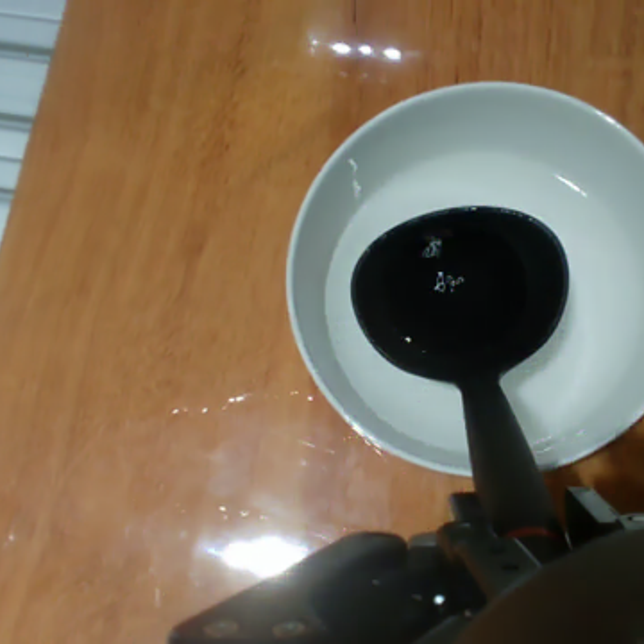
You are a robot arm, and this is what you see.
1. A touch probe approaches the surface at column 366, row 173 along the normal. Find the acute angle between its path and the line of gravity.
approximately 75°
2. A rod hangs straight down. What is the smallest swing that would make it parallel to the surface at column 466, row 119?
approximately 12°
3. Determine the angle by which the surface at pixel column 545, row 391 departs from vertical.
approximately 81°
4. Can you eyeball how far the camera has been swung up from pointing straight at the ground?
approximately 15°
